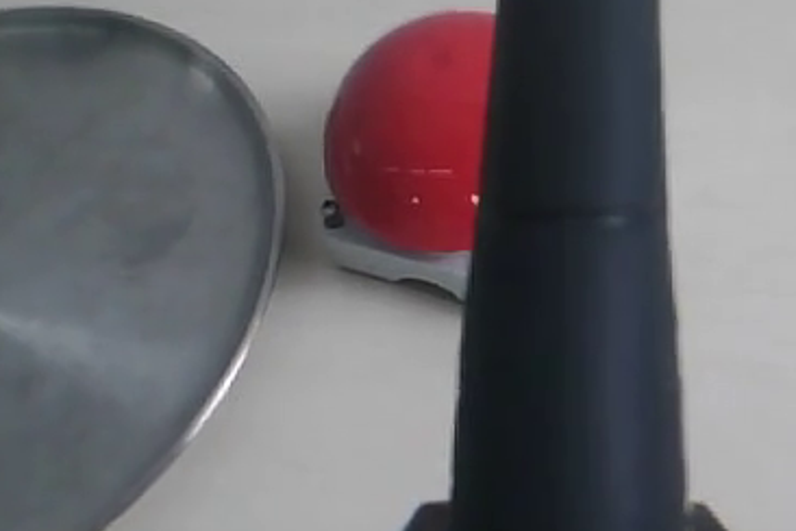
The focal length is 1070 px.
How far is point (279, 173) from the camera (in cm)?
38.9
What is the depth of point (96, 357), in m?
0.37
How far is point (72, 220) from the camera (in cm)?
40.9
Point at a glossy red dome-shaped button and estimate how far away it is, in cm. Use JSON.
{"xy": [403, 129], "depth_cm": 32.5}
